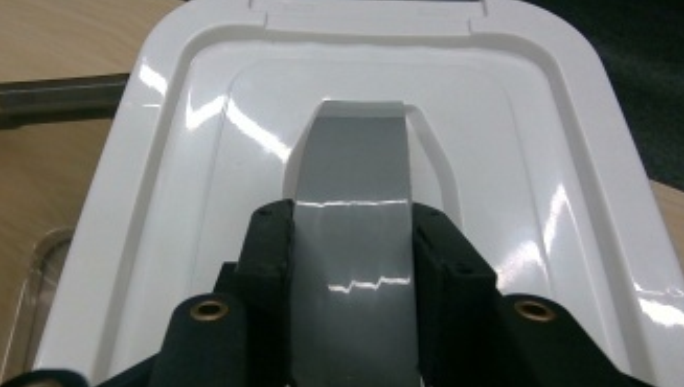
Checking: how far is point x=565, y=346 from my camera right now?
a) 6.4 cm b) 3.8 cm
a
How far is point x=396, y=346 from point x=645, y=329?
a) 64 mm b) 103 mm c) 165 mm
a
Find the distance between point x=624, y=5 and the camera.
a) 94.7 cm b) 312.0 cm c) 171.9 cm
c
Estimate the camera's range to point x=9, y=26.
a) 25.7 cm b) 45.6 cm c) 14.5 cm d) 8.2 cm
b
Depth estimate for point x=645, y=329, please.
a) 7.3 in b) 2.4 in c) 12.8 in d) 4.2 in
d
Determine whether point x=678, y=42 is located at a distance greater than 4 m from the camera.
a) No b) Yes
a
